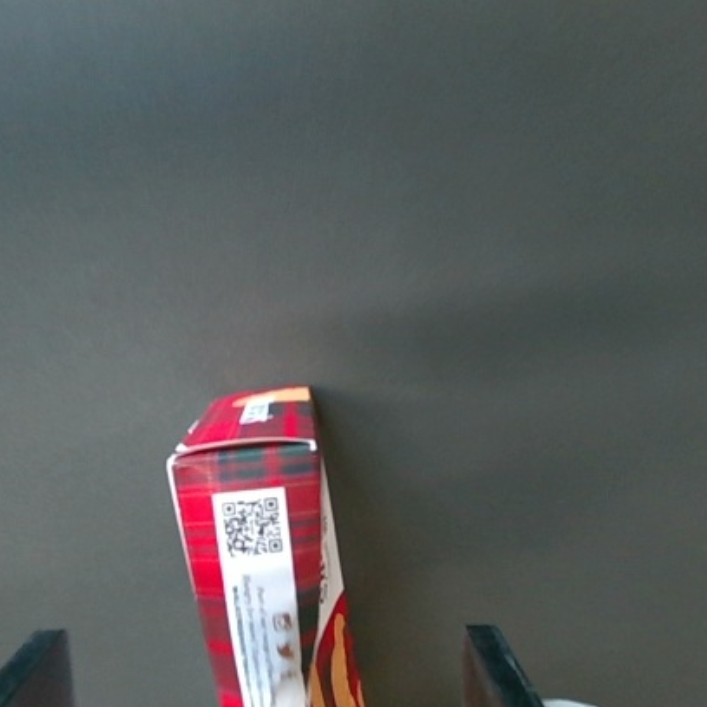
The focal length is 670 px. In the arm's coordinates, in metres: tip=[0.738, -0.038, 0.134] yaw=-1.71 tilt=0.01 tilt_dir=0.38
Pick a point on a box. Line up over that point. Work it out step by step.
Box: at (269, 616)
Where the gripper would land: (268, 590)
Gap right in the image ≈ 0.000 m
Gap up in the image ≈ -0.007 m
Image right, in the arm's axes = (cos(yaw), sin(yaw)) = (cos(-1.71), sin(-1.71)) = (-0.139, -0.990)
Image up, in the arm's axes = (-sin(yaw), cos(yaw)) = (0.990, -0.139)
Move = gap right × image right + gap up × image up = 0.000 × (-0.139, -0.990) + (-0.007) × (0.990, -0.139) = (-0.007, 0.001) m
Target = tip + move = (0.738, -0.038) + (-0.007, 0.001) = (0.731, -0.037) m
Distance to move = √((-0.007)² + 0.001²) = 0.007 m
Lined up before moving (within 0.02 m)? 0.007 < 0.02, so yes
